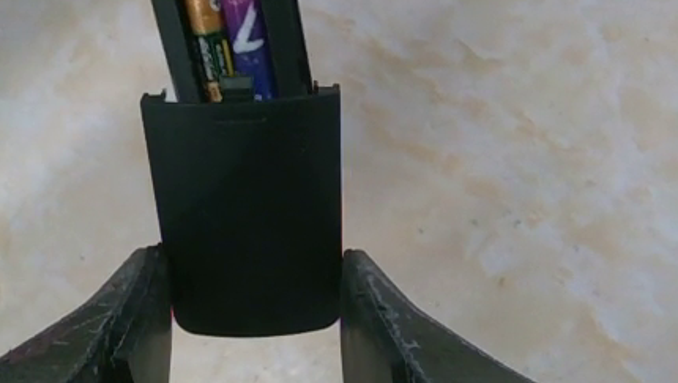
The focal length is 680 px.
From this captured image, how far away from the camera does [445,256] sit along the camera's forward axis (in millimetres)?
335

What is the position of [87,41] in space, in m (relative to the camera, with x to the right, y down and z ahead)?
(-0.147, -0.087, 0.383)

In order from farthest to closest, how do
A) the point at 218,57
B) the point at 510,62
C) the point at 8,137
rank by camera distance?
the point at 8,137, the point at 510,62, the point at 218,57

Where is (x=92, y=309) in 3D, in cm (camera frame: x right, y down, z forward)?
(-3.8, 1.8, 10.3)

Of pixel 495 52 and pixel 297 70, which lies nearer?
pixel 297 70

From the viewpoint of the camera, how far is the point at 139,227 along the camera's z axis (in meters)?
0.36

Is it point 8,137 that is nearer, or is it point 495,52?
point 495,52

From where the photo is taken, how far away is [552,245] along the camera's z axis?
331 mm

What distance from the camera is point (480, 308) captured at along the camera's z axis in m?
0.33

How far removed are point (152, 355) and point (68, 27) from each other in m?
0.33

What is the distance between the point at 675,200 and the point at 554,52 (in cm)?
9.0

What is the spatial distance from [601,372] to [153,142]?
259 millimetres

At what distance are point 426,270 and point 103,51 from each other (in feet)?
0.71

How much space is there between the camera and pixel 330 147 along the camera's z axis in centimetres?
12.9

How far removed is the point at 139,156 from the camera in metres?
0.36

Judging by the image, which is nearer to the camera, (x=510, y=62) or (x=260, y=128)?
(x=260, y=128)

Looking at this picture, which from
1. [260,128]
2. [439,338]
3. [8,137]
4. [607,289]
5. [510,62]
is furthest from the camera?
[8,137]

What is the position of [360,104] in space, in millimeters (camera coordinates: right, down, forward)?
(10, -45, 356)

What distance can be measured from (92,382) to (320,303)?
66 mm

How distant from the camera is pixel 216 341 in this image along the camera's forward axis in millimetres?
339

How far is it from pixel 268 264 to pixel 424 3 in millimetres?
261

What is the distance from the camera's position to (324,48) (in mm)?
365

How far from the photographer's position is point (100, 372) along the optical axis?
0.271ft
